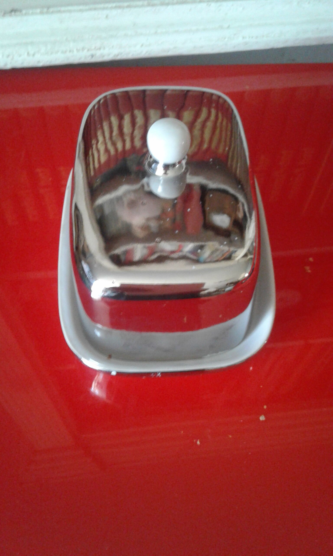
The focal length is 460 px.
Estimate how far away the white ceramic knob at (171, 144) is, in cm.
21.3
